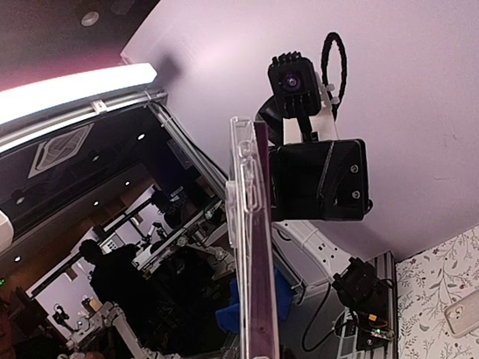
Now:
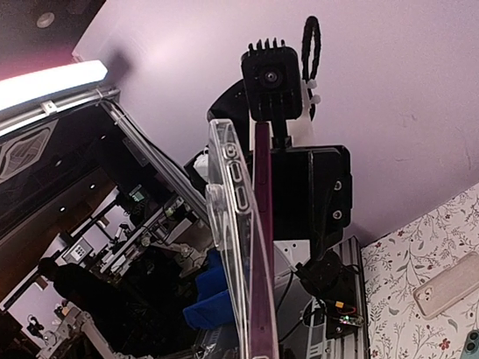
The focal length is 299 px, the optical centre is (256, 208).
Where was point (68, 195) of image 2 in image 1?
[103, 190]
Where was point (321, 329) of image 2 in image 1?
[352, 340]
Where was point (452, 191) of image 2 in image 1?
out of view
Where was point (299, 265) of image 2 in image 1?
[336, 276]
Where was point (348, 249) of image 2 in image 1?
[383, 263]
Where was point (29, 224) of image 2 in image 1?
[62, 216]
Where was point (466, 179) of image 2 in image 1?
out of view
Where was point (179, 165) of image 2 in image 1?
[223, 170]
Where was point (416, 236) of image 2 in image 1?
[450, 255]
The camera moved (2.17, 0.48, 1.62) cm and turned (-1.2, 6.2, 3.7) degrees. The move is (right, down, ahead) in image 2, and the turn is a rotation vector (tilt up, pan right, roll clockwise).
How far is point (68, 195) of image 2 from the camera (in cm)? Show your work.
In image 1: (103, 190)
Lens distortion: too large to triangulate
Depth by eye ~ 434.5 cm
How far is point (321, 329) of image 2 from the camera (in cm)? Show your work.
In image 1: (352, 340)
Lens distortion: too large to triangulate
Depth by eye ~ 59.2 cm
